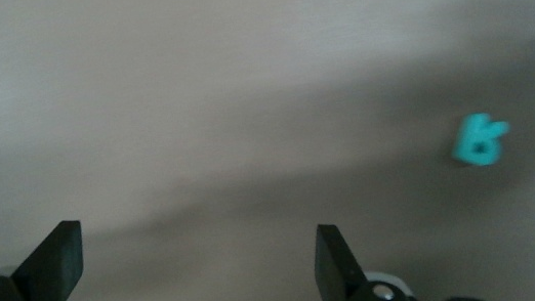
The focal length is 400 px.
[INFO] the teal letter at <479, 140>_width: 32mm
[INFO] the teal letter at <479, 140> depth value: 275mm
